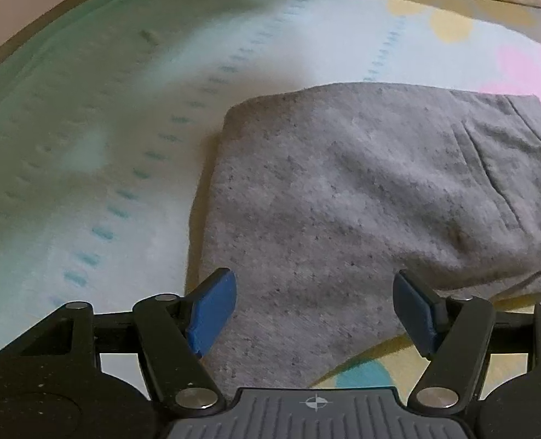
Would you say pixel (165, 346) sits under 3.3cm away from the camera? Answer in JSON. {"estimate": false}
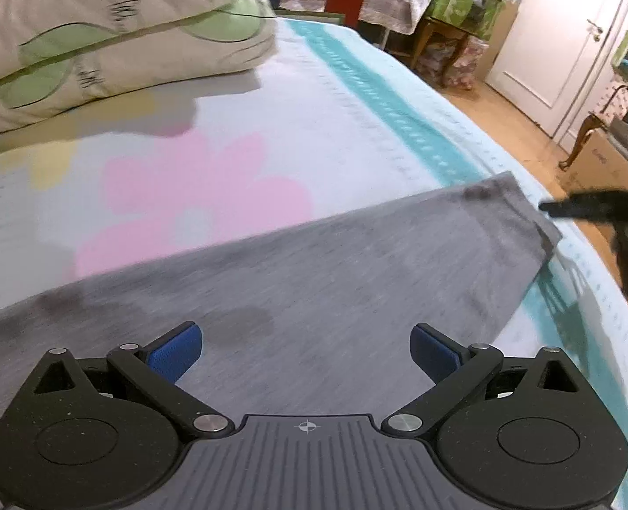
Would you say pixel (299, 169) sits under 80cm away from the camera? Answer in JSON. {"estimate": true}
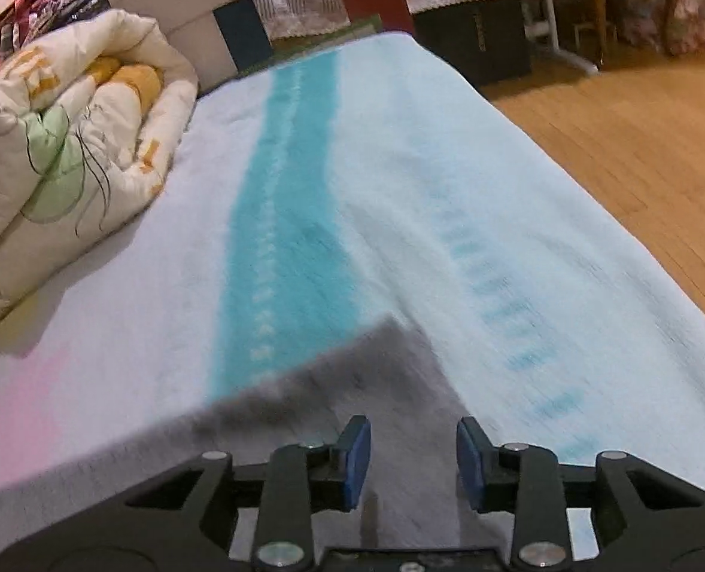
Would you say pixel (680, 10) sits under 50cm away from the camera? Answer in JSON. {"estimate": false}
